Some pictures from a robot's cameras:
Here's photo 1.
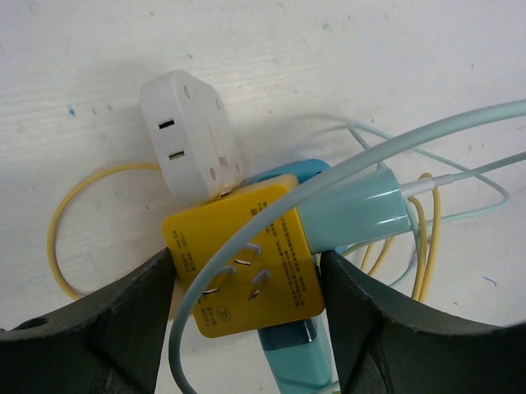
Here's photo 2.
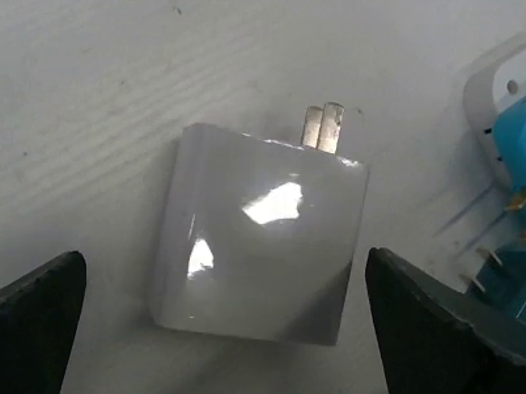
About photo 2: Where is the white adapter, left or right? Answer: right
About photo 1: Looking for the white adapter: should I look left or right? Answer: left
